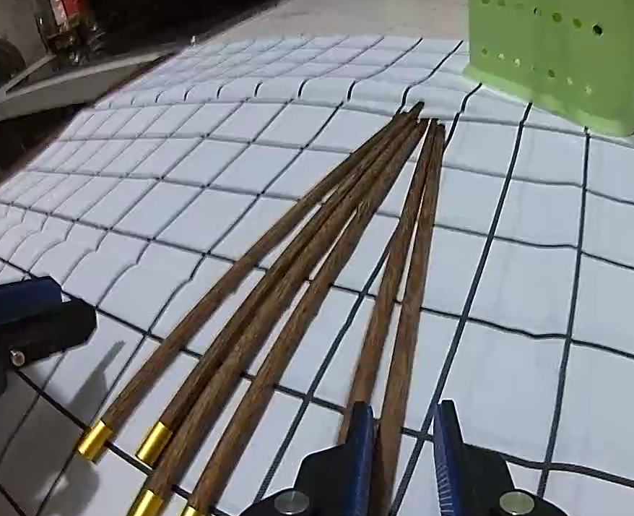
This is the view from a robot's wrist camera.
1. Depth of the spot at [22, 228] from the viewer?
The z-distance from the camera to the spot at [22, 228] is 27.5cm.
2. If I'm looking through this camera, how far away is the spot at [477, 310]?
From the lens, the spot at [477, 310] is about 15.3cm away.
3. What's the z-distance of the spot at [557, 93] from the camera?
From where the picture was taken, the spot at [557, 93] is about 24.5cm away.
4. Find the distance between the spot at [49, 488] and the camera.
The spot at [49, 488] sits 13.3cm from the camera.
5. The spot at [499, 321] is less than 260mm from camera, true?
yes
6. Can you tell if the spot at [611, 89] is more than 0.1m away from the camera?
yes
